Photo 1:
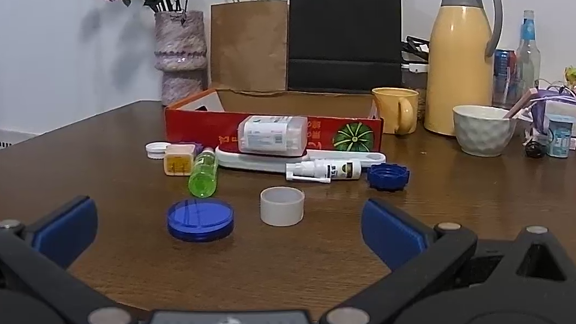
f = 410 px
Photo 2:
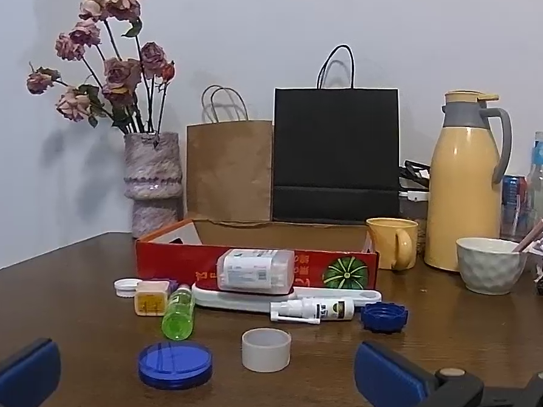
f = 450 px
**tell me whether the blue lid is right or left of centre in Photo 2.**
left

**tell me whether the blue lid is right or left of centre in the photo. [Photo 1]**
left

